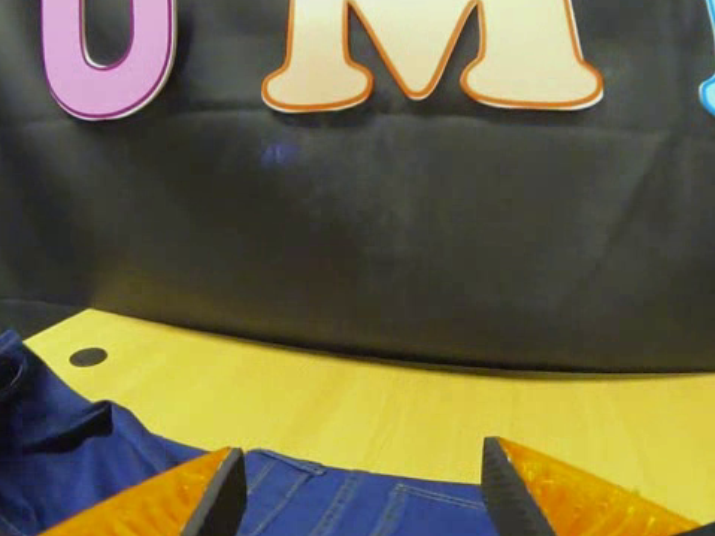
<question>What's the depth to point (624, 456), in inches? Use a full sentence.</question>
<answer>In this image, the depth of point (624, 456) is roughly 15.0 in.</answer>
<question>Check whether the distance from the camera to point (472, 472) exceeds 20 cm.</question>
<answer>Yep.</answer>
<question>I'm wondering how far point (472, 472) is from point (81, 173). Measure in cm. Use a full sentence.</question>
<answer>The straight-line distance between point (81, 173) and point (472, 472) is 67.6 cm.</answer>
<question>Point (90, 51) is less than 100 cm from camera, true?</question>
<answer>Yep.</answer>
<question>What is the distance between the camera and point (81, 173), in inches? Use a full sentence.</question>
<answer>In this image, the depth of point (81, 173) is roughly 24.3 in.</answer>
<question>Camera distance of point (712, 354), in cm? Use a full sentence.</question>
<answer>Seen from the camera, point (712, 354) lies at a depth of 48.7 cm.</answer>
